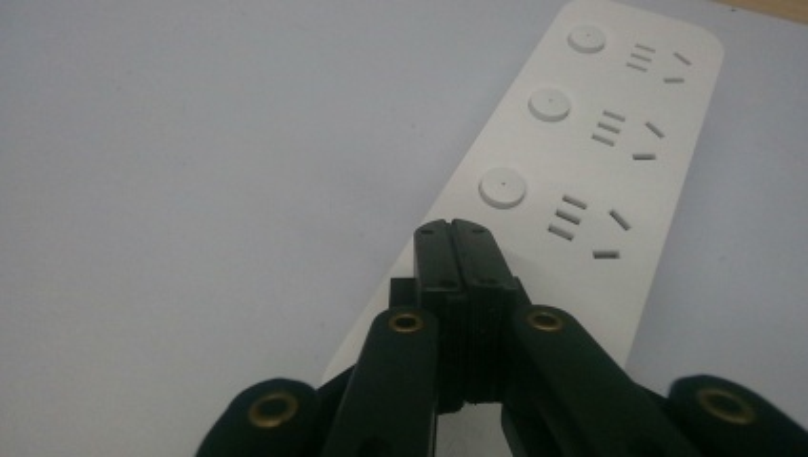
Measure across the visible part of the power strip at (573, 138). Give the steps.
True size ~ 7.1 cm
Opposite edges: (505, 94), (676, 206)
Apparent size = sqrt((676 - 505)**2 + (206 - 94)**2) = 204 px
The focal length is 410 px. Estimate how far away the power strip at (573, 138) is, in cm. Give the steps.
Distance = focal length * true size / apparent size = 410 * 7.1 / 204 = 14.3 cm
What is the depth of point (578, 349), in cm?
6.4
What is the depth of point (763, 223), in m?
0.164
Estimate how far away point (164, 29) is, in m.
0.233
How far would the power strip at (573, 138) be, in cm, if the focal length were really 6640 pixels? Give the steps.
Distance = focal length * true size / apparent size = 6640 * 7.1 / 204 = 231.1 cm
